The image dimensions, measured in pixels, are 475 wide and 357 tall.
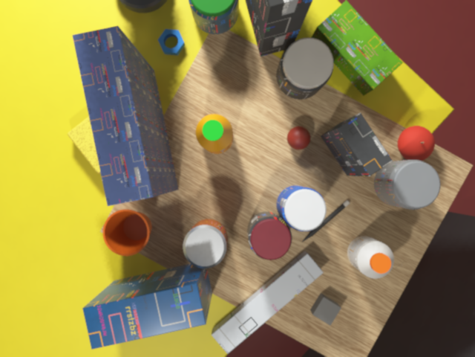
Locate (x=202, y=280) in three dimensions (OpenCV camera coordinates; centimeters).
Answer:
(-5.3, 15.4, 87.3)

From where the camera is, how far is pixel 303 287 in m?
0.95

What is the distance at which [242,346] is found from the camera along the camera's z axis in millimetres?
1797

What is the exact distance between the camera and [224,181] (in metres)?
0.98

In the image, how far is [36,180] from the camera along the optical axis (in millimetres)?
983

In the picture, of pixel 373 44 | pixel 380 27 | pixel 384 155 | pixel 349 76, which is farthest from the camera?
pixel 380 27

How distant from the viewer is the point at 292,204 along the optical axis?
32.75 inches

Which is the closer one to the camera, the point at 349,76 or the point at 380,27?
the point at 349,76

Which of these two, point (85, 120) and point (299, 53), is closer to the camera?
point (299, 53)

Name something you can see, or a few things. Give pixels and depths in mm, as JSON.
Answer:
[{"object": "jar", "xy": [407, 184], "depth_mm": 862}]

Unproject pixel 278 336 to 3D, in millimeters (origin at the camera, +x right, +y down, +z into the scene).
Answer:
(129, 495, 1797)

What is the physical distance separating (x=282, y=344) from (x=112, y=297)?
1.09 meters

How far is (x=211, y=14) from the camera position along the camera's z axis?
0.86 metres

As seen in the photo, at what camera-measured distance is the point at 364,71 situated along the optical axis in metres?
0.91

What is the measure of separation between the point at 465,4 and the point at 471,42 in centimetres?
11.7

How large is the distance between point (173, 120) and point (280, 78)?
202mm

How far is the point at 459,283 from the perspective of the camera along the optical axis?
1295 mm

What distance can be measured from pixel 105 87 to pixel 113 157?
84mm
